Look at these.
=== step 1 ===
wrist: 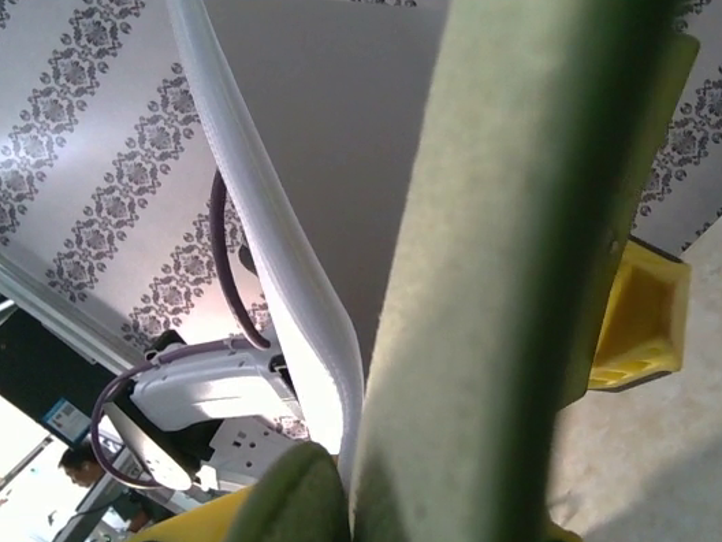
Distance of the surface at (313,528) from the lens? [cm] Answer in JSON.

{"estimate_cm": 6.6}

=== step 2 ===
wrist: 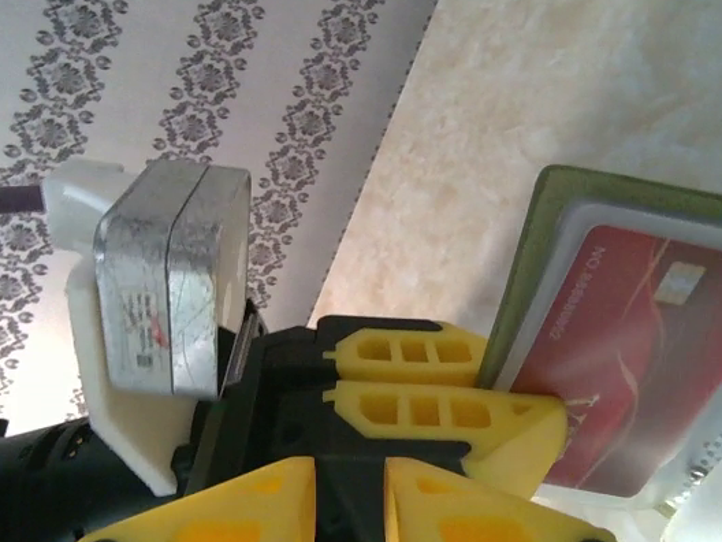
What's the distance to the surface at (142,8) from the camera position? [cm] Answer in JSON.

{"estimate_cm": 56.3}

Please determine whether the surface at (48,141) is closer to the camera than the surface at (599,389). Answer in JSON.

{"estimate": false}

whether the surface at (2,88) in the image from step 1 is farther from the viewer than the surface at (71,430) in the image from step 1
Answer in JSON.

{"estimate": false}

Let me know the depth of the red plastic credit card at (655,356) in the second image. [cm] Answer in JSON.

{"estimate_cm": 13.9}

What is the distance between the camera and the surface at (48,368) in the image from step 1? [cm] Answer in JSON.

{"estimate_cm": 90.4}

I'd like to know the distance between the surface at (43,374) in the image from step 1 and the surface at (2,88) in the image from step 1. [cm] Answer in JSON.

{"estimate_cm": 46.7}

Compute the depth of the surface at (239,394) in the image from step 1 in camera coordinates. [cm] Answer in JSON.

{"estimate_cm": 38.9}

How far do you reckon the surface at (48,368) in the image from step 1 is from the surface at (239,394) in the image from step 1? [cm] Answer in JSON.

{"estimate_cm": 68.8}

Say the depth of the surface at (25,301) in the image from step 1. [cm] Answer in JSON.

{"estimate_cm": 78.4}

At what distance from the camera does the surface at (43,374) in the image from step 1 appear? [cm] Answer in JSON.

{"estimate_cm": 89.9}

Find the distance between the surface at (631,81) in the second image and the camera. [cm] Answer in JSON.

{"estimate_cm": 38.0}

